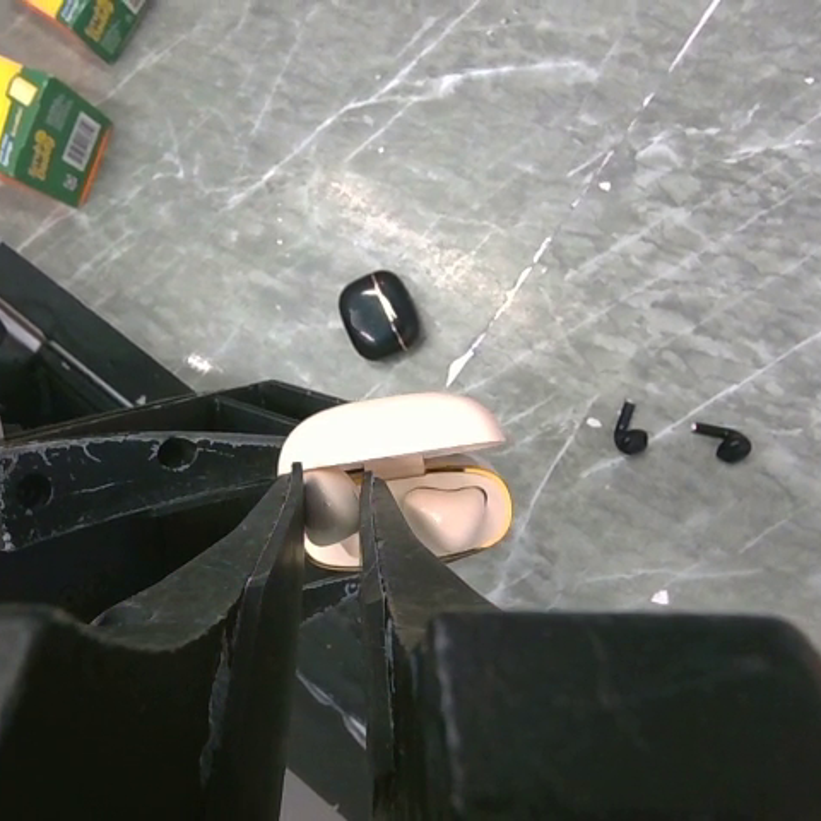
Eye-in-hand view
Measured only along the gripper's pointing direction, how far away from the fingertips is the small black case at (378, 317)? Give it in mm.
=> 224 mm.
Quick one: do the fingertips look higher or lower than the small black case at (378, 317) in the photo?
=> Lower.
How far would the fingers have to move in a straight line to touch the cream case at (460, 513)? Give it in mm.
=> 32 mm.
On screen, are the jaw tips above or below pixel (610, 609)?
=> Above.
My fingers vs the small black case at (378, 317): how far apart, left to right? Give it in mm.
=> Right: 17 mm.
